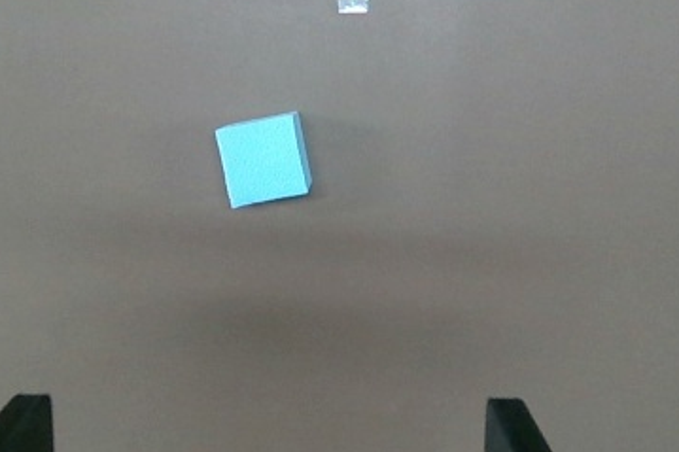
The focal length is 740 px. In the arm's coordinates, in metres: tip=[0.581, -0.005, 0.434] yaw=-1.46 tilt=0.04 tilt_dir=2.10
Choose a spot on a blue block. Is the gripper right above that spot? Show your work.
Blue block: at (263, 156)
Where the gripper would land: (327, 154)
Error right in the picture ~ -0.045 m
Error up in the picture ~ 0.007 m
Picture right, in the arm's axes = (cos(yaw), sin(yaw)) = (cos(-1.46), sin(-1.46)) = (0.111, -0.994)
Picture up, in the arm's axes = (-sin(yaw), cos(yaw)) = (0.994, 0.111)
Move = error right * picture right + error up * picture up = -0.045 * (0.111, -0.994) + 0.007 * (0.994, 0.111) = (0.002, 0.046) m
New position = tip + move = (0.581, -0.005) + (0.002, 0.046) = (0.583, 0.041) m
Distance to move = sqrt(0.002**2 + 0.046**2) = 0.046 m
Lined up (within 0.02 m)? 0.046 >= 0.02, so no
